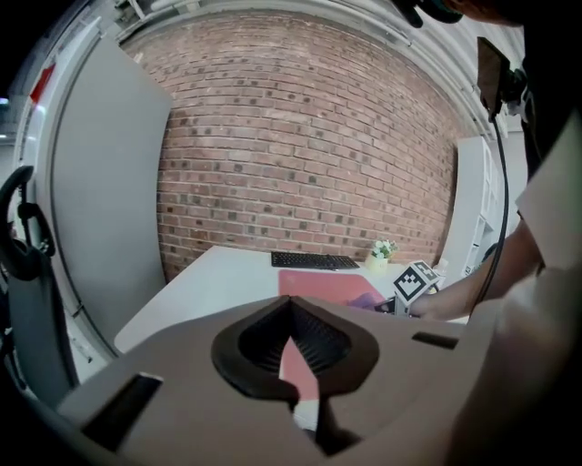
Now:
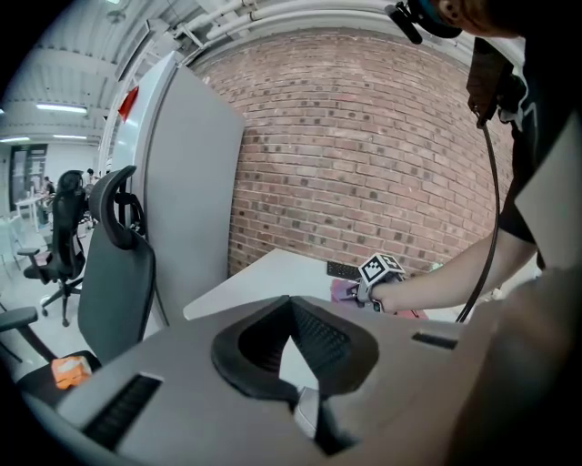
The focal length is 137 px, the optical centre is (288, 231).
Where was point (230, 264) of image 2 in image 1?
[167, 271]
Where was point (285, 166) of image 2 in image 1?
[216, 150]
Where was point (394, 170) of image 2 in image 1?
[332, 154]
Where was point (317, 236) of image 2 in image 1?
[257, 226]
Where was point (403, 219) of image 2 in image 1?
[343, 202]
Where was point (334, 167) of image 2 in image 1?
[270, 150]
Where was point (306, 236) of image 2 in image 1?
[246, 227]
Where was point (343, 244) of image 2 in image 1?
[285, 232]
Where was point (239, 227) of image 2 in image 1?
[169, 227]
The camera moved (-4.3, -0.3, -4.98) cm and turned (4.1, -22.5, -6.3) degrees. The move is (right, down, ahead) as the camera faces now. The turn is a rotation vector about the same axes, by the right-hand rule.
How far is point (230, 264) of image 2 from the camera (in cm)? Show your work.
Same point in image 1: (167, 271)
Lens distortion: too large to triangulate
Estimated depth ≈ 95.6 cm
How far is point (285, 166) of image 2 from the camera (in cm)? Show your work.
Same point in image 1: (216, 150)
Lens distortion: too large to triangulate
Estimated depth ≈ 71.5 cm
